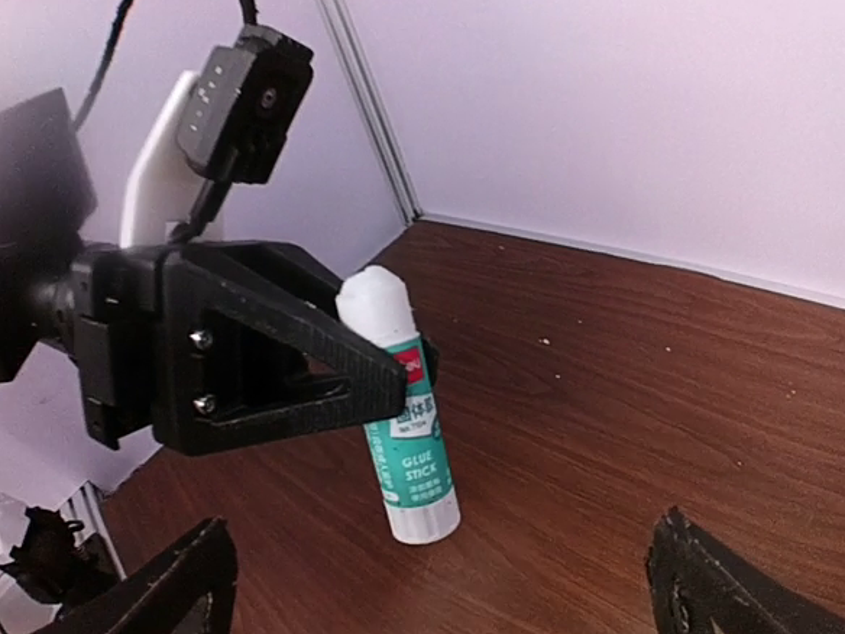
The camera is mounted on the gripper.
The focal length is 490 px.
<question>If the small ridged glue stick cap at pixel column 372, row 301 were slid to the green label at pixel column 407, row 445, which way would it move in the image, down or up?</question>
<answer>Down.</answer>
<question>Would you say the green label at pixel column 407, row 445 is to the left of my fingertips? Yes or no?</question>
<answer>Yes.</answer>
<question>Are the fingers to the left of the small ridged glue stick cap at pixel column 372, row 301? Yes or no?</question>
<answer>No.</answer>
